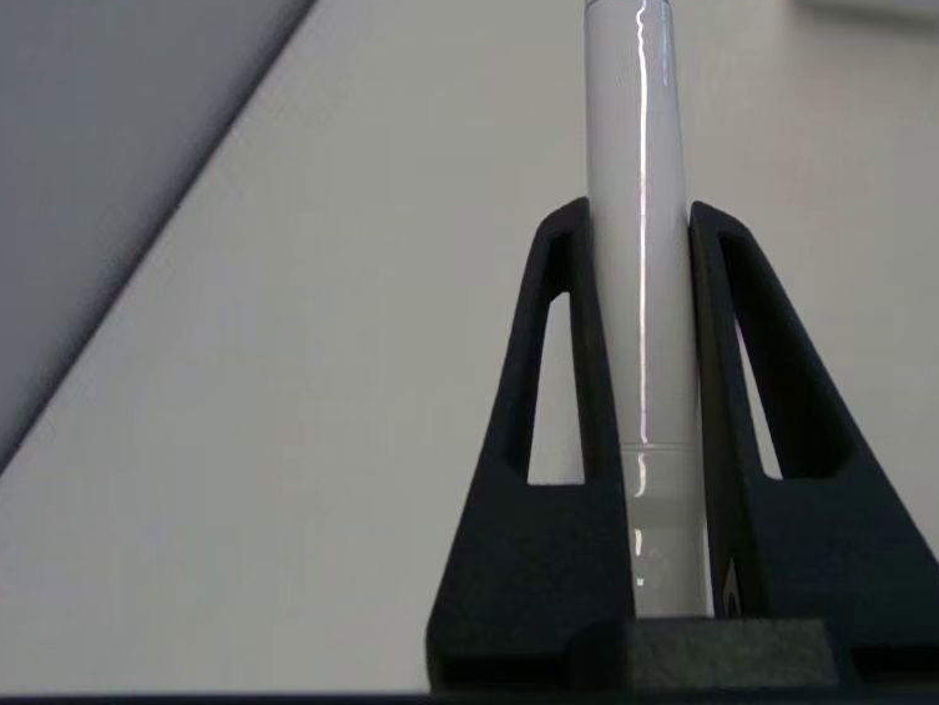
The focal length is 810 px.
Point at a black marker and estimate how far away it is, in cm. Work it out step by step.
Position in the image: (636, 180)
Endpoints: (595, 247), (686, 240)
Apparent size = √((686 - 595)² + (247 - 240)²) = 91 px
Physical size ≈ 1.4 cm
Depth = focal length · physical size / apparent size = 810 · 1.4 / 91 = 12.5 cm
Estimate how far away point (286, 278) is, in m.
0.219
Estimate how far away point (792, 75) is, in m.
0.245
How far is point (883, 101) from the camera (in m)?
0.237
